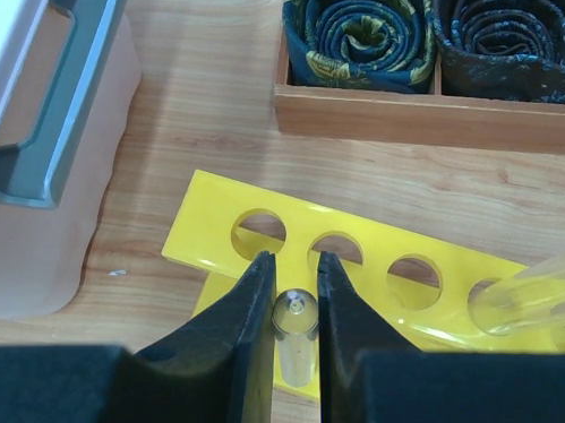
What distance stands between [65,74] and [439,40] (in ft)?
0.551

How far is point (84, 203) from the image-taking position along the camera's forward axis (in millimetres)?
268

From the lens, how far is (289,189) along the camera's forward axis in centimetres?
29.7

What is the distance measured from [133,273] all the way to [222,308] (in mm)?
203

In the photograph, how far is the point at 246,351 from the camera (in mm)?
78

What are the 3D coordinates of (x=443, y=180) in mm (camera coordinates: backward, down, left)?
(-291, -19, -98)

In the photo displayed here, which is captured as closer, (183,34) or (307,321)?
(307,321)

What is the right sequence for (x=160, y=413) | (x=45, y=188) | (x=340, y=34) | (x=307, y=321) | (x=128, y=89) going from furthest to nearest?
(x=128, y=89)
(x=340, y=34)
(x=45, y=188)
(x=307, y=321)
(x=160, y=413)

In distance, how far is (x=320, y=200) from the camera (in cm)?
29.3

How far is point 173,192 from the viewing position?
302 mm

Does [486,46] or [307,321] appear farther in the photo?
[486,46]

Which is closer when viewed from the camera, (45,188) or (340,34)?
(45,188)

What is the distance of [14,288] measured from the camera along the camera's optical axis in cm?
21.5

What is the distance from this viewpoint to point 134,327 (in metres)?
0.278

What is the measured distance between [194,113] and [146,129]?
3.2 cm

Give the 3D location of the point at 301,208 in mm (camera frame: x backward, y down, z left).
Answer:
(-197, -1, -8)

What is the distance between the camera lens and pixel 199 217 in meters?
0.199

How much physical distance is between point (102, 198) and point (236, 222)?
139mm

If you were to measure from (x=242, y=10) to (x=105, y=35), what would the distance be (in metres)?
0.182

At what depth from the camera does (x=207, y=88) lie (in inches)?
12.70

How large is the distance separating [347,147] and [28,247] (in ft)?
0.592

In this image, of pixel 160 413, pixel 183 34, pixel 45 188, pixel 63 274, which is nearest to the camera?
pixel 160 413

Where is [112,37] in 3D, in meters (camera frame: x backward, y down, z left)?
(-0.192, -0.067, 0.065)
